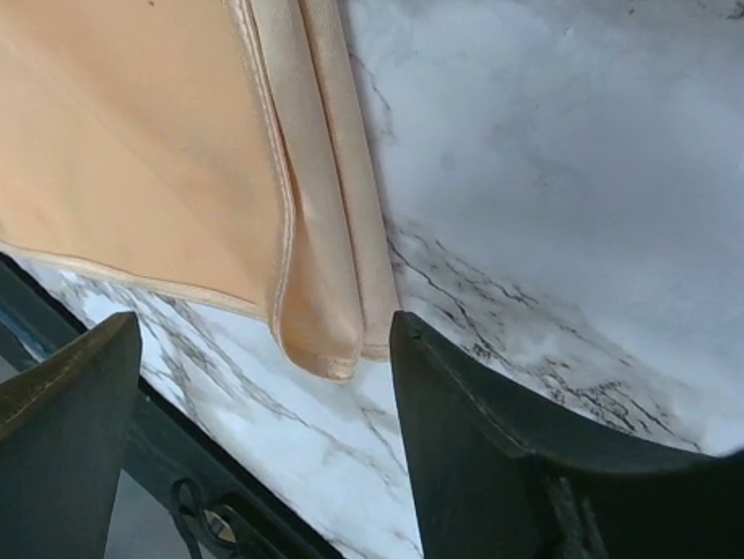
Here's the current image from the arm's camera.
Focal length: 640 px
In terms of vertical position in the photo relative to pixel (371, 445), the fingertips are further up.
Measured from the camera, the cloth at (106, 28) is 19.0 centimeters away.
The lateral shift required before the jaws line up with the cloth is 4.8 centimeters to the left.
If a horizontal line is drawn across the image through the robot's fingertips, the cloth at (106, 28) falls above it.
